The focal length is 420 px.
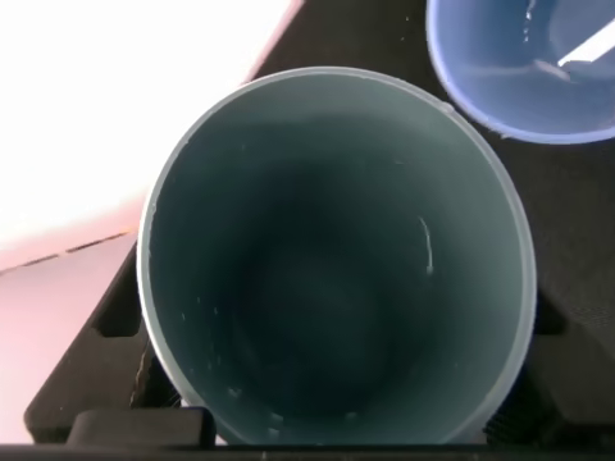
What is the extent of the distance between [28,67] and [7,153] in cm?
7.6

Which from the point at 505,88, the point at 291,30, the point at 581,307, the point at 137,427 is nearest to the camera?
the point at 137,427

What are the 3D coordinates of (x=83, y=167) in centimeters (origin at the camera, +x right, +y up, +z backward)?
(-18.0, 5.1, -31.8)

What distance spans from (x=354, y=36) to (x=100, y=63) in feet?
0.519

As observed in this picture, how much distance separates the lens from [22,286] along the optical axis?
0.379 metres

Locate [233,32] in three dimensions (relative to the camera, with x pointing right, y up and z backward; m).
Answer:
(-0.051, 0.135, -0.278)

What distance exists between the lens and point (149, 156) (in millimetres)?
348

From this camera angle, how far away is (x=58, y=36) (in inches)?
8.58

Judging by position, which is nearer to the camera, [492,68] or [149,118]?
[492,68]

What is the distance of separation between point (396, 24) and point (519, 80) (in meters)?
0.088

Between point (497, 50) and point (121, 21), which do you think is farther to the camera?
point (121, 21)

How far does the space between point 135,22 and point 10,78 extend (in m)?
0.079

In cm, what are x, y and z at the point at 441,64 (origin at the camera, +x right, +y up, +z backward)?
(4.4, 5.5, -14.1)

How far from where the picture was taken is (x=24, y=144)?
27.0 centimetres

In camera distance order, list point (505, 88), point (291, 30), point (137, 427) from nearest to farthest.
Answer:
point (137, 427), point (505, 88), point (291, 30)

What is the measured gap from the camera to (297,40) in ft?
0.927

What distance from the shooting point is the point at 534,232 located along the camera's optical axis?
8.91 inches

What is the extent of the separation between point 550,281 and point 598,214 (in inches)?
1.65

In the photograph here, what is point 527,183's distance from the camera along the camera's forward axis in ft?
0.729

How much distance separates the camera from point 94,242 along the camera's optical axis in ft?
1.373

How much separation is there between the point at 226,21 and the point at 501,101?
192 millimetres

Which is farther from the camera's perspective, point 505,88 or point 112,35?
point 112,35

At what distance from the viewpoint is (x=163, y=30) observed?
0.819 feet
